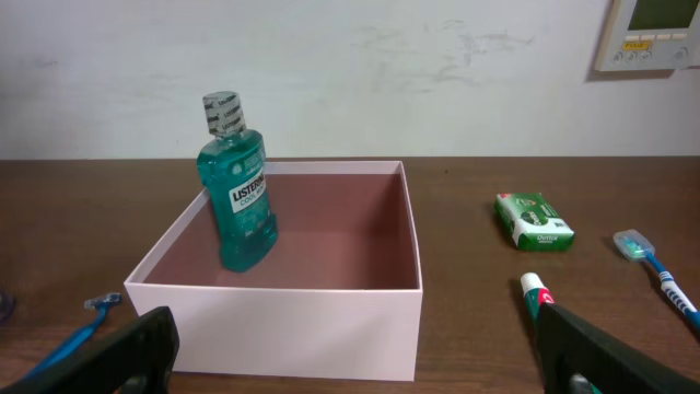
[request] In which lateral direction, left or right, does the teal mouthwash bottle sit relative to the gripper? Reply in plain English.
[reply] left
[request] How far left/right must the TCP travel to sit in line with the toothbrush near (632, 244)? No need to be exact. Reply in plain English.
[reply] Approximately 300 millimeters to the right.
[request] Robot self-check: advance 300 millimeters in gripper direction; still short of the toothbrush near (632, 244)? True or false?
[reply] False.
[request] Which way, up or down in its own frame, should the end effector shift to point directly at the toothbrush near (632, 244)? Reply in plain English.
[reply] The gripper should go down.
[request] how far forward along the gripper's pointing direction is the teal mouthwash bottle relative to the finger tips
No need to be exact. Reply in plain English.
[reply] Looks like 226 millimeters.
